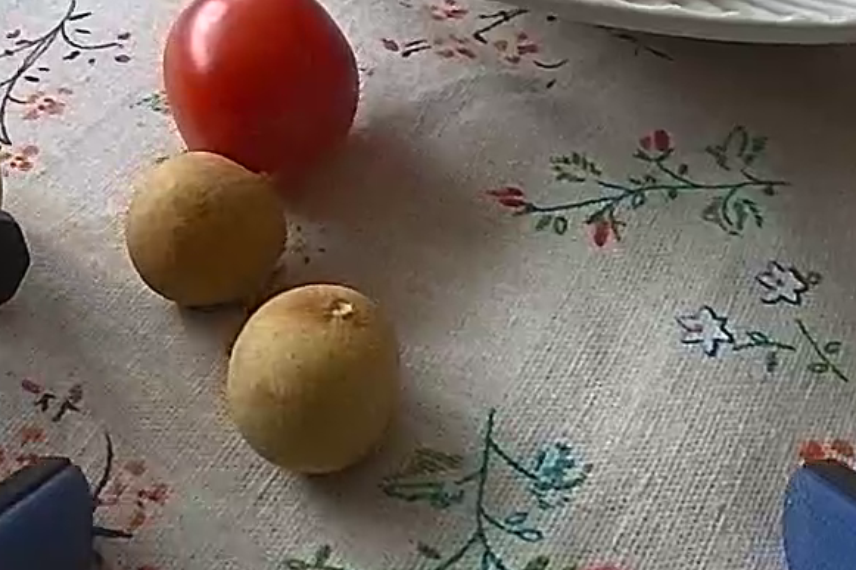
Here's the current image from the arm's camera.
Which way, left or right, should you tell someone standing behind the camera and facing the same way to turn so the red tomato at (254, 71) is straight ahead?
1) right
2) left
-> 2)
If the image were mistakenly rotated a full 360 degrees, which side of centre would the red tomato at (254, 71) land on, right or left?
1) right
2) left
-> 2)
